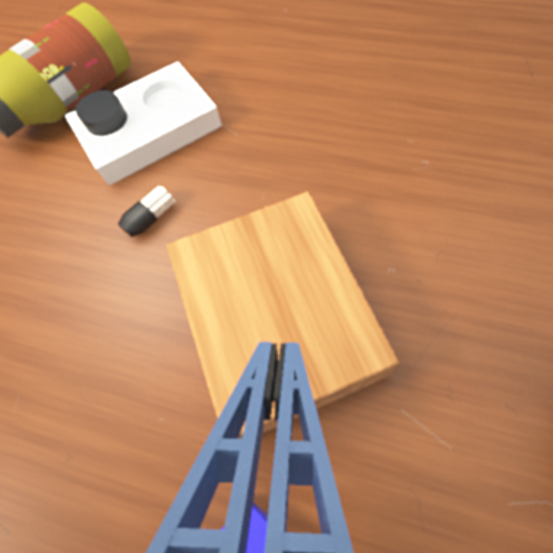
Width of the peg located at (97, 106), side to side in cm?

3 centimeters

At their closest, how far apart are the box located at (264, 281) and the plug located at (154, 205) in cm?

3 centimeters

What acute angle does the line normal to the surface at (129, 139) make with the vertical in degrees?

1 deg

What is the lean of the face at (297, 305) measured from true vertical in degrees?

90 deg

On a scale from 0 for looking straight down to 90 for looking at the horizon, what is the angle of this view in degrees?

25 deg

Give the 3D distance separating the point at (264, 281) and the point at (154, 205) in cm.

9 centimeters

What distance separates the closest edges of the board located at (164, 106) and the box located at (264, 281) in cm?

8 centimeters

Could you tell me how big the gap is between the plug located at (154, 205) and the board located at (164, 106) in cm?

3 centimeters

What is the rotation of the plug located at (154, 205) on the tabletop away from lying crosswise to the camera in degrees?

48 deg

